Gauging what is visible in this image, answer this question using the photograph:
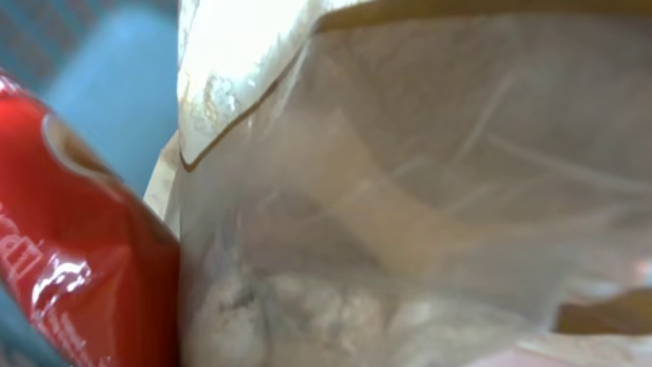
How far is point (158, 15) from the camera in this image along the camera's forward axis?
0.514 m

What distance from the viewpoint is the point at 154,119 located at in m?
0.482

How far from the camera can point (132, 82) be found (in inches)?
19.26

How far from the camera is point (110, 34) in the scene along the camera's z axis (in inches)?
19.56
